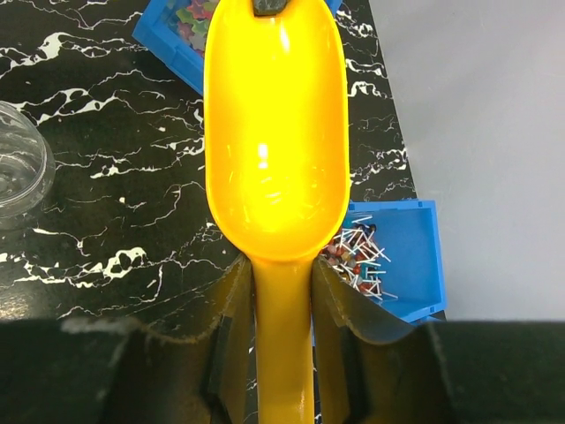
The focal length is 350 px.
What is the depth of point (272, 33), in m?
0.147
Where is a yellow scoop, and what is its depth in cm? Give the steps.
Pixel: (277, 158)
Edges: (212, 213), (345, 209)
Span in the image = √((345 − 212)² + (213 − 209)²) = 133 px
Real span ≈ 5.2 cm
Depth = focal length × real span ÷ span in the image = 350 × 5.2 ÷ 133 = 13.7 cm
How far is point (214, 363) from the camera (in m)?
0.063
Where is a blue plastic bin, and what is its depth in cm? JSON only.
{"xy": [152, 31], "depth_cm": 33.1}
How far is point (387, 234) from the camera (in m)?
0.537
